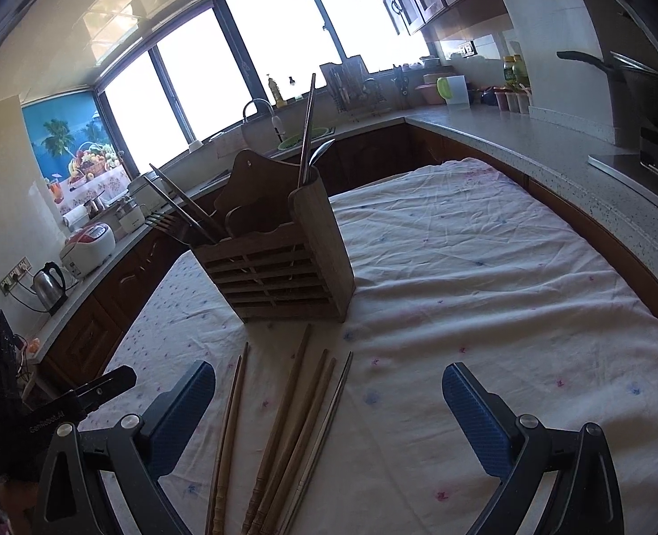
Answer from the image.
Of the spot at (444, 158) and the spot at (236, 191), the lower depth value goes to the spot at (236, 191).
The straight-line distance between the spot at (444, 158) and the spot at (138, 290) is 140.9 centimetres.
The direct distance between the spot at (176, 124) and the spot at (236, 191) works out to 211.7 centimetres.
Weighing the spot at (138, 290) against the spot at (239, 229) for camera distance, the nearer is the spot at (239, 229).
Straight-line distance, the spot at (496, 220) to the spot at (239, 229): 32.0 centimetres.
